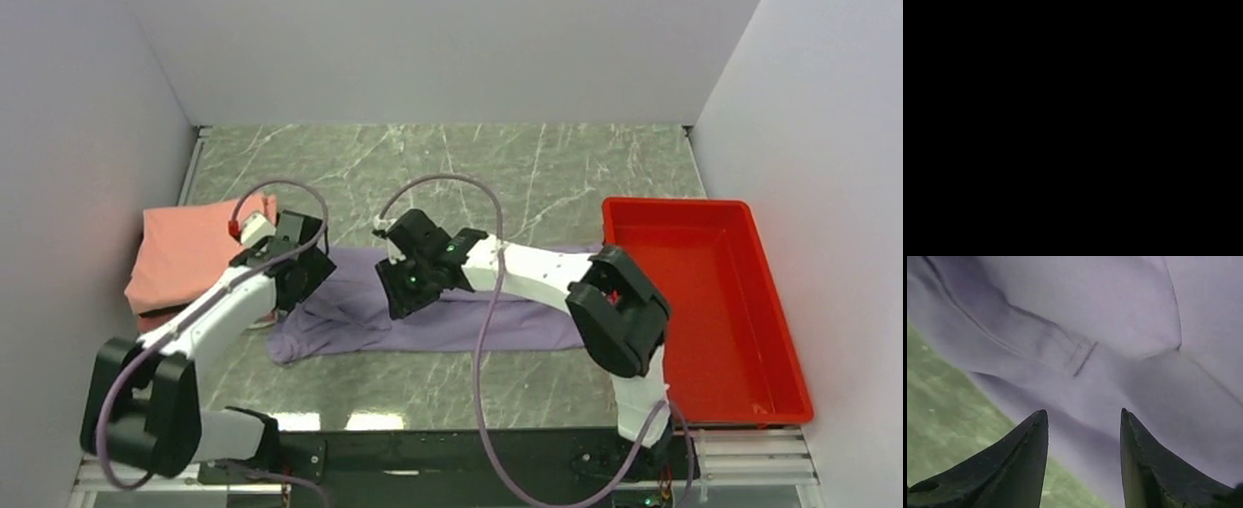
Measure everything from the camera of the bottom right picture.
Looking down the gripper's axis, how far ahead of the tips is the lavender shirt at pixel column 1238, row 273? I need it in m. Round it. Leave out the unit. 0.05
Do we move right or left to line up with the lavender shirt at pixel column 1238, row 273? right
